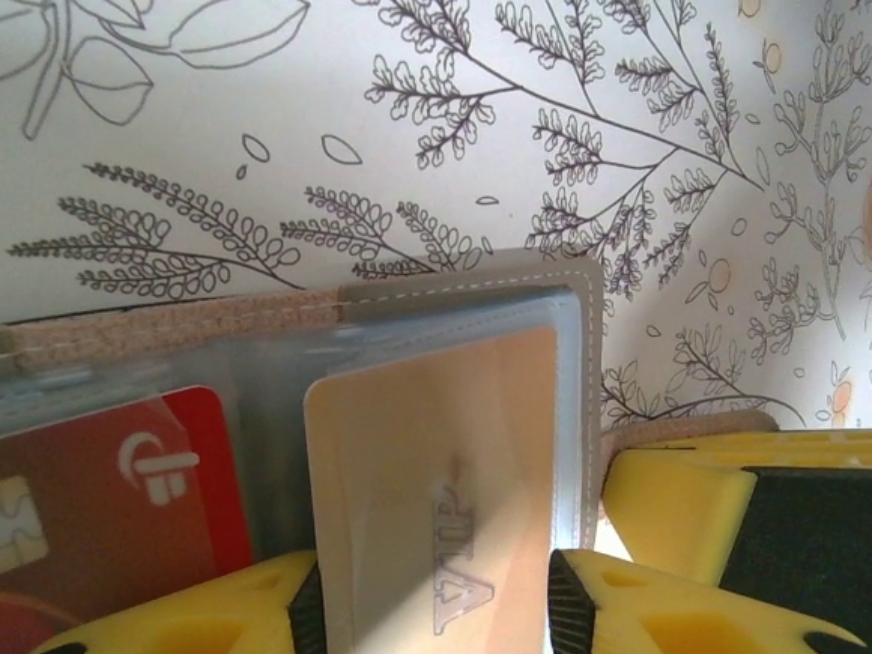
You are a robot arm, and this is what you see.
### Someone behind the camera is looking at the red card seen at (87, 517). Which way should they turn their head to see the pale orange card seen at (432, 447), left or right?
right

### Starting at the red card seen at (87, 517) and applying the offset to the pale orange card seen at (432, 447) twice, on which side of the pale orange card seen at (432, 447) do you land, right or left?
right

